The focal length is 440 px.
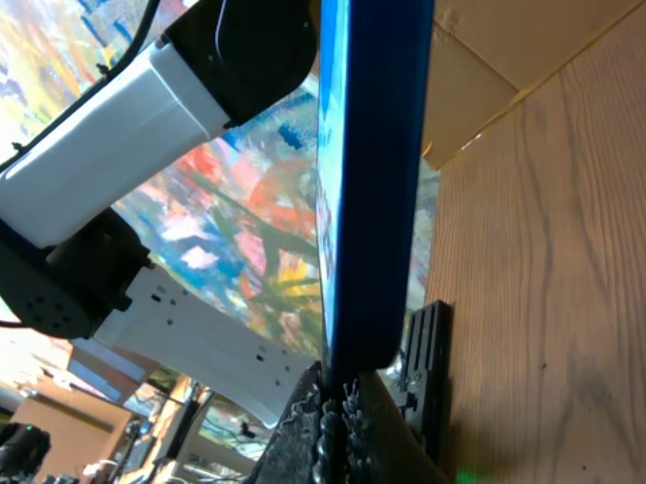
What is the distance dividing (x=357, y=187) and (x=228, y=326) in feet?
1.134

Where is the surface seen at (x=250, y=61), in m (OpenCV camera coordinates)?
(-0.035, -0.089, 0.214)

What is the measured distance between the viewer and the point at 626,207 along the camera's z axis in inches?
16.58

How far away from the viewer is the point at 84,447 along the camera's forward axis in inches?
135.90

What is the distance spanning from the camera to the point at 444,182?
81.1 cm

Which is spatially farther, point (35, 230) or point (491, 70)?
point (491, 70)

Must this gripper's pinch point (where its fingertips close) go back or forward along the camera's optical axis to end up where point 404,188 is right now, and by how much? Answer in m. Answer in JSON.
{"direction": "back", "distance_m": 0.029}

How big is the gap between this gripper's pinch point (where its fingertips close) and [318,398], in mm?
14

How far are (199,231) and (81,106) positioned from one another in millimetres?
1065

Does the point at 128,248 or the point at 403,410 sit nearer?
the point at 128,248

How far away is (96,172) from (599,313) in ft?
1.375

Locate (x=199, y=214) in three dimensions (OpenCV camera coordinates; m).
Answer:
(-0.348, -0.078, 1.237)

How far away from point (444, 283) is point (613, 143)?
27.2 cm

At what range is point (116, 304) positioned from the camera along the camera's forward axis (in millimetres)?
341

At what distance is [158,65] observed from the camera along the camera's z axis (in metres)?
0.226

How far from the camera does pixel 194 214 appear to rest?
1244mm

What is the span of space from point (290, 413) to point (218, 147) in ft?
3.293

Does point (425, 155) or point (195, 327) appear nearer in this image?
point (195, 327)

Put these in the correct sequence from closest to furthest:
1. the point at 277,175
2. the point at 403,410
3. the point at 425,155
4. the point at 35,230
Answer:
the point at 35,230 → the point at 403,410 → the point at 425,155 → the point at 277,175

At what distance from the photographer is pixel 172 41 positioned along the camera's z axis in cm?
22.1

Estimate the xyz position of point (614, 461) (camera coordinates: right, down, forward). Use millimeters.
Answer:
(212, 160, 314)

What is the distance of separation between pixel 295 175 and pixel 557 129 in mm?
578

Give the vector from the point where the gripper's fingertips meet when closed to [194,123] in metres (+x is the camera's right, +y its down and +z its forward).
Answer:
(-0.070, -0.099, 0.142)

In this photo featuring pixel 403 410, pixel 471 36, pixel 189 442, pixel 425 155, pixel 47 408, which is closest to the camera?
pixel 403 410

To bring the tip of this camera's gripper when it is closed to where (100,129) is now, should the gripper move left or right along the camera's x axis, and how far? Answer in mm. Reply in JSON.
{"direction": "left", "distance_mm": 129}

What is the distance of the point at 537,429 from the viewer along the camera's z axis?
1.250ft

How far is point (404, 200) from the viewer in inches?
2.63
